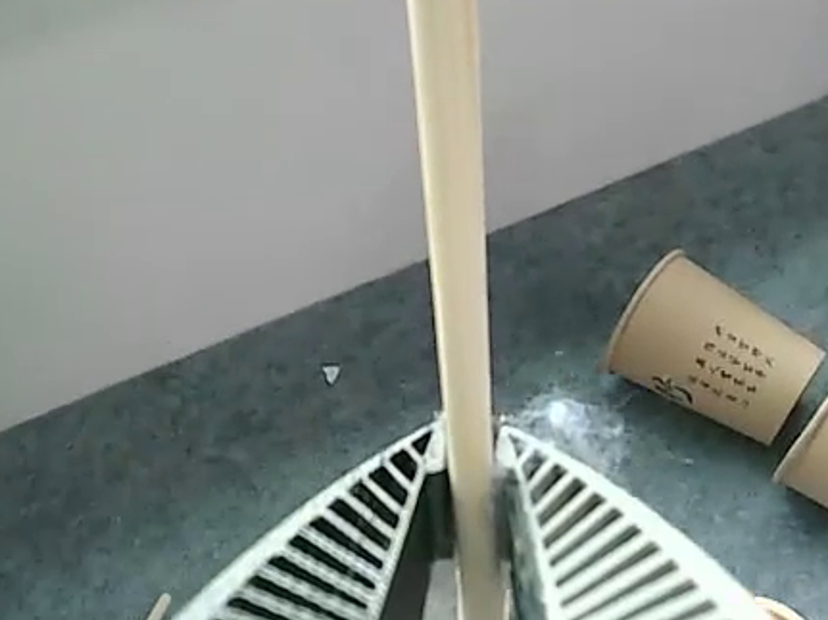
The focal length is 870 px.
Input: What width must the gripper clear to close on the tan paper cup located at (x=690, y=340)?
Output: I'd estimate 6 centimeters.
